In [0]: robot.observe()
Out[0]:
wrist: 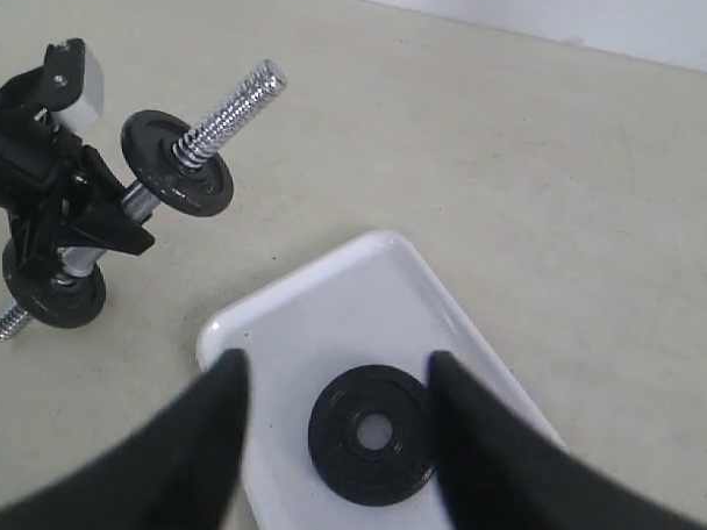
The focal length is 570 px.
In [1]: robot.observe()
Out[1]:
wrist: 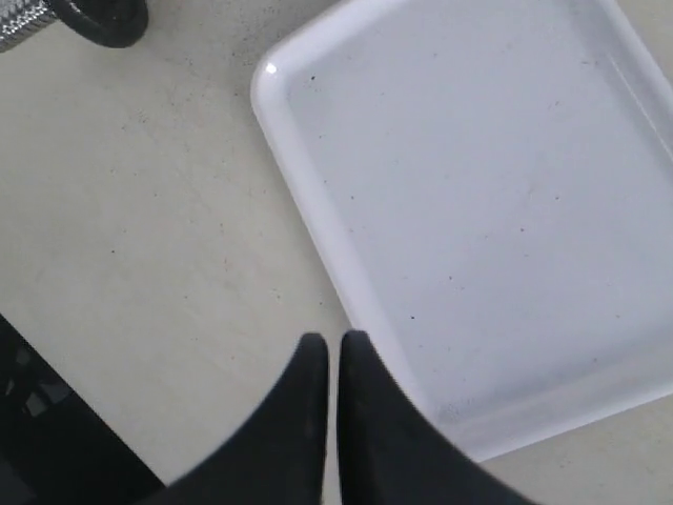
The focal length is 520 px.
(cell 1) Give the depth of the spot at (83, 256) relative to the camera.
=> About 14.8 inches
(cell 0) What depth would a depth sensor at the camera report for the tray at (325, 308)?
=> About 18.7 inches
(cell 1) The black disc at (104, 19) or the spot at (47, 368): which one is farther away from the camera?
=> The spot at (47, 368)
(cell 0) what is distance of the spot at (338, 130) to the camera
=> About 23.2 inches
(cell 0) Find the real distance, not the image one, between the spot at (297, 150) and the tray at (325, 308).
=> About 7.5 inches
